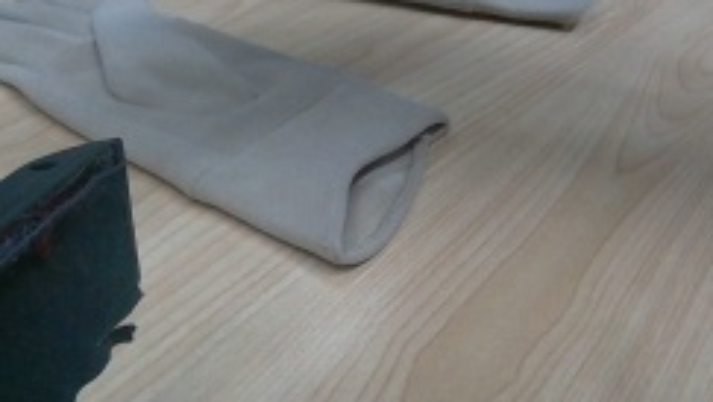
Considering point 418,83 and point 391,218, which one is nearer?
point 391,218

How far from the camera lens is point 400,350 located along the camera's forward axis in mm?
163

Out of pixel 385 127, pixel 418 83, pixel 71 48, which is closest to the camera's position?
pixel 385 127

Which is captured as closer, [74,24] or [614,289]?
[614,289]

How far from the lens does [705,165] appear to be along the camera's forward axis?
0.222 meters

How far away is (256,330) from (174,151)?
0.302ft

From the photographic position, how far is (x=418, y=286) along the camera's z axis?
0.180 meters

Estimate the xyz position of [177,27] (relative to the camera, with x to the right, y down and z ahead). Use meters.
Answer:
(-0.083, -0.081, 0.296)

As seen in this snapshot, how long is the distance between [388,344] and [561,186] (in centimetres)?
8.9

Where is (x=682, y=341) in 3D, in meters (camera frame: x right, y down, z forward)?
(0.084, 0.036, 0.163)

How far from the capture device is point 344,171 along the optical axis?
221 millimetres

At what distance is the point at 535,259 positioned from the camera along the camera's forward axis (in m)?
0.187

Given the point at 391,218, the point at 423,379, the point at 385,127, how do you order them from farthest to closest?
the point at 385,127
the point at 391,218
the point at 423,379

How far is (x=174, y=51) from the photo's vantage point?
0.288 meters

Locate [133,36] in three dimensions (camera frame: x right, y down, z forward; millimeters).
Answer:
(-103, -77, 296)

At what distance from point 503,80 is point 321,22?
0.340ft

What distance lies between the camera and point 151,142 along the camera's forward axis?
0.237 m

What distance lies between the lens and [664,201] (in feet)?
0.679

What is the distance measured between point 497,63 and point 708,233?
125 millimetres

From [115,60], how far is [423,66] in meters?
0.137

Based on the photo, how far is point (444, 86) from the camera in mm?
268

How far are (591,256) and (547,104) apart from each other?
9.0cm
